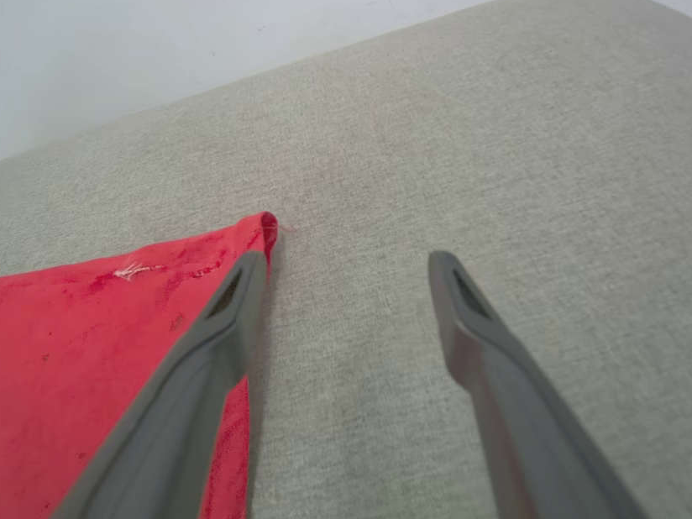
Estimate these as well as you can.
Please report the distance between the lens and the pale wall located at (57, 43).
Roughly 47.6 cm.
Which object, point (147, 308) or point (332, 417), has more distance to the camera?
Point (147, 308).
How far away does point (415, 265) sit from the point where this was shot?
Roughly 18.3 cm.
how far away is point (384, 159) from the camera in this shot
Roughly 23.1 cm.
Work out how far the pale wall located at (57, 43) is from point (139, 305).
Roughly 47.2 cm.
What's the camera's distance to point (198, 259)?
Roughly 20.6 cm.
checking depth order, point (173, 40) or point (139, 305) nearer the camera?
Point (139, 305).
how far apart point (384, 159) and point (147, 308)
Roughly 14.6 cm.
